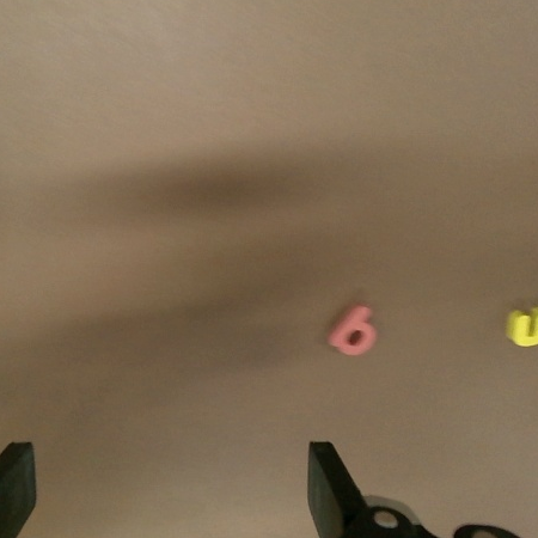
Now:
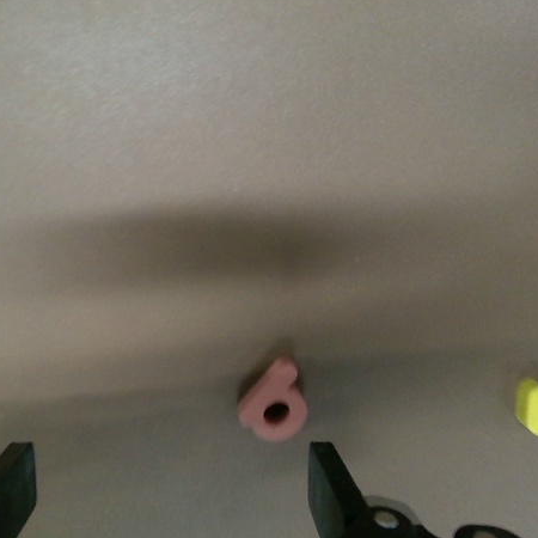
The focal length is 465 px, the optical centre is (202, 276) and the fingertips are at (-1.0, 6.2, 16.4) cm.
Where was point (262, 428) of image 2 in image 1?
[345, 347]
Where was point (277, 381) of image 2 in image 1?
[356, 318]
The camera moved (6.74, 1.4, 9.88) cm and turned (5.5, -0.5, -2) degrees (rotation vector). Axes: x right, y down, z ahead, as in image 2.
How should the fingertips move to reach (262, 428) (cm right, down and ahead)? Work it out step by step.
Match in image 1: (345, 347)
Lens distortion: small
With the camera's turn undone = (345, 347) rotated by (-5.5, 0.5, 2) degrees = (349, 399)
Parallax in x = 349 - 262 = 87 px
Pixels from centre = 349 - 202 = 147 px
Depth = (focal length × move right - pixels from centre × move ahead) / parallax = (465 × 6.74 - 147 × 9.88) / 87 = (3134.1 - 1452.36) / 87 = 1681.74 / 87 = 19.3 cm
Right of the camera = (x - centre x) × depth / focal length = (262 - 202) × 19.3 / 465 = 2.5 cm
Down from the camera = (y - centre y) × depth / focal length = (428 - 276) × 19.3 / 465 = 6.3 cm
From the fingertips = (right, down, depth) - fingertips = (2.5, 6.3, 19.3) - (-1.0, 6.2, 16.4) = (3.5, 0.1, 2.9) cm
Would the fingertips close on that exact spot? no
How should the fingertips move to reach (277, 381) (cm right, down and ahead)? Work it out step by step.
Match in image 1: (356, 318)
Lens distortion: small
With the camera's turn undone = (356, 318) rotated by (-5.5, 0.5, 2) degrees = (360, 369)
Parallax in x = 360 - 277 = 83 px
Pixels from centre = 360 - 202 = 158 px
Depth = (focal length × move right - pixels from centre × move ahead) / parallax = (465 × 6.74 - 158 × 9.88) / 83 = (3134.1 - 1561.04) / 83 = 1573.06 / 83 = 19.0 cm
Right of the camera = (x - centre x) × depth / focal length = (277 - 202) × 19.0 / 465 = 3.1 cm
Down from the camera = (y - centre y) × depth / focal length = (381 - 276) × 19.0 / 465 = 4.3 cm
From the fingertips = (right, down, depth) - fingertips = (3.1, 4.3, 19.0) - (-1.0, 6.2, 16.4) = (4.1, -1.9, 2.6) cm
Would the fingertips close on that exact spot? no
